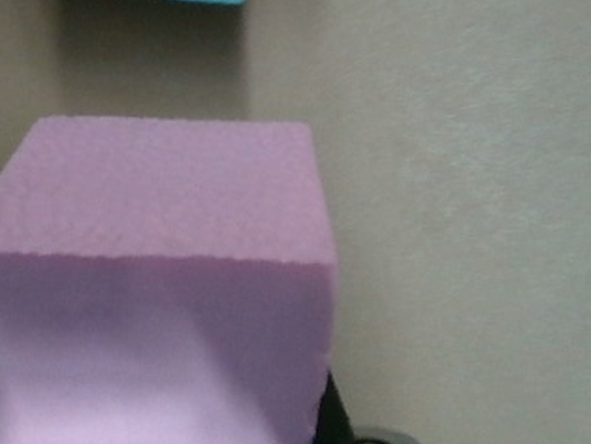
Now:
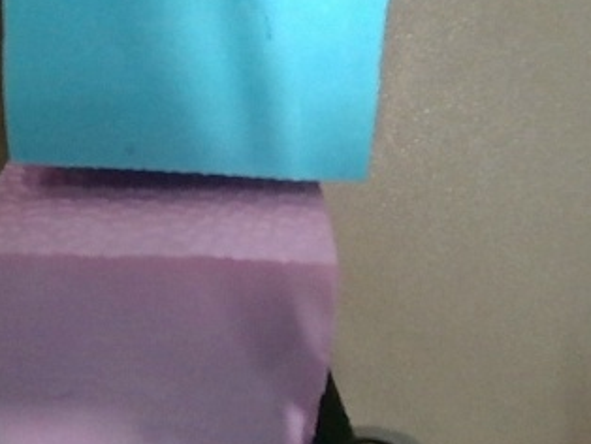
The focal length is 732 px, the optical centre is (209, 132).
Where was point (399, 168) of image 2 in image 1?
[325, 34]
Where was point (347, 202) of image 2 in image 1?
[284, 60]
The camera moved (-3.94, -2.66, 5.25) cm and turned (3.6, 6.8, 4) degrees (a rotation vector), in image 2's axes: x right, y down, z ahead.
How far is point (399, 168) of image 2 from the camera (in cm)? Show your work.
In image 1: (325, 34)
Lens distortion: small
Corrected for the turn = (325, 34) rotated by (-3.6, -6.8, -4) degrees = (231, 77)
Parallax in x = 231 − 399 = -168 px
Pixels from centre = 231 − 209 = 22 px
Depth = (focal length × move right − pixels from centre × move ahead) / parallax = (732 × (-3.94) − 22 × 5.25) / (-168) = (-2884.08 − 115.5) / (-168) = -2999.58 / (-168) = 17.9 cm
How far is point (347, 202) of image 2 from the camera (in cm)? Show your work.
In image 1: (284, 60)
Lens distortion: small
Corrected for the turn = (284, 60) rotated by (-3.6, -6.8, -4) degrees = (193, 104)
Parallax in x = 193 − 347 = -154 px
Pixels from centre = 193 − 209 = -16 px
Depth = (focal length × move right − pixels from centre × move ahead) / parallax = (732 × (-3.94) − (-16) × 5.25) / (-154) = (-2884.08 − (-84)) / (-154) = -2800.08 / (-154) = 18.2 cm
